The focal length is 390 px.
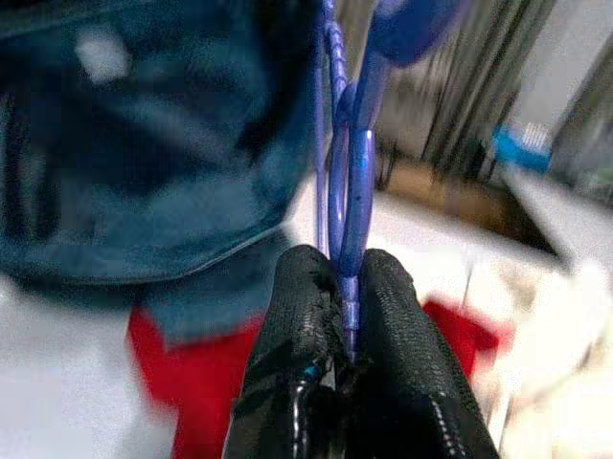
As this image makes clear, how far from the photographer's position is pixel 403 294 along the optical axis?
7.5cm

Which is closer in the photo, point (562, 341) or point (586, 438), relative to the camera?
point (586, 438)

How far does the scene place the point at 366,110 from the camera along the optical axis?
73 mm

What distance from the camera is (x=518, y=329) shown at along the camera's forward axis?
0.305 m

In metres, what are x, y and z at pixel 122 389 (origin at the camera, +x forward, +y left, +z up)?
(0.257, 0.124, -0.109)

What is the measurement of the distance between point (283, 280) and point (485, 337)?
26.1 cm

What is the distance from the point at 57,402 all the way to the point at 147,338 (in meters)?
0.064

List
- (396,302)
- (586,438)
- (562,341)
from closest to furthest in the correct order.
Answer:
(396,302) < (586,438) < (562,341)

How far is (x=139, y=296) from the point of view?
31.3cm

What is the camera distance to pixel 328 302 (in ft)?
0.234

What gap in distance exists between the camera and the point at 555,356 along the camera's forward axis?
0.270 metres

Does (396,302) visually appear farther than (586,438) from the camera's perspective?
No

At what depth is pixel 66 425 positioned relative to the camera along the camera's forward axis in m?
0.230

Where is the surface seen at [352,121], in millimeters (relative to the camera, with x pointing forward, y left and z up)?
(77, -9, 21)

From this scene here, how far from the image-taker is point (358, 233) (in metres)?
0.084

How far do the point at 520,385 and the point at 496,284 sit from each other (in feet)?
0.749

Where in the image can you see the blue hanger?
(349, 162)

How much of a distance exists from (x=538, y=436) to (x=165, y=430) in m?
0.216
